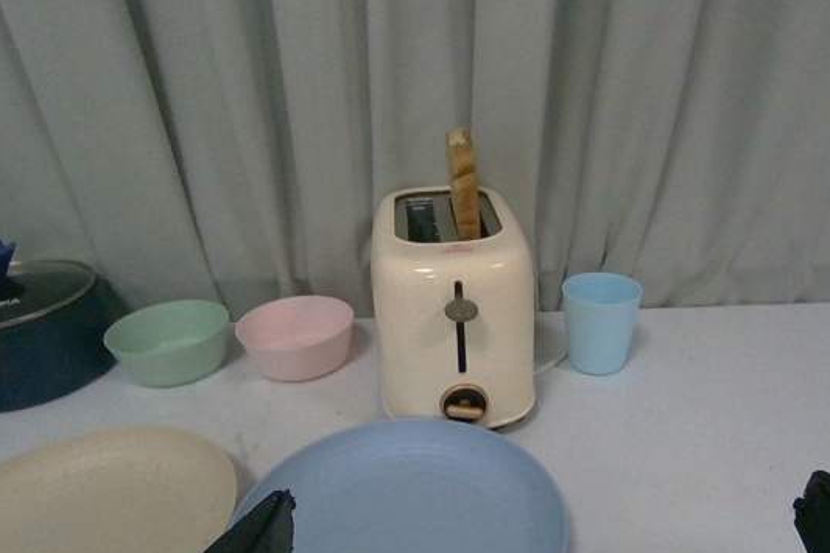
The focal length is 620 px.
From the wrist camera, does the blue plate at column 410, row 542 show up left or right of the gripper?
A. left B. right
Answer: A.
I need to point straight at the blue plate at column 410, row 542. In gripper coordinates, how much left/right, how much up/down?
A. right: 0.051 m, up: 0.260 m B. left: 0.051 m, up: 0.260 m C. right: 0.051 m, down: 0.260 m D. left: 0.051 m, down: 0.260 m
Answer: D.
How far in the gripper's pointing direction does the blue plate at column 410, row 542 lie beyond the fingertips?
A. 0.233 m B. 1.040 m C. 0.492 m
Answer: A.
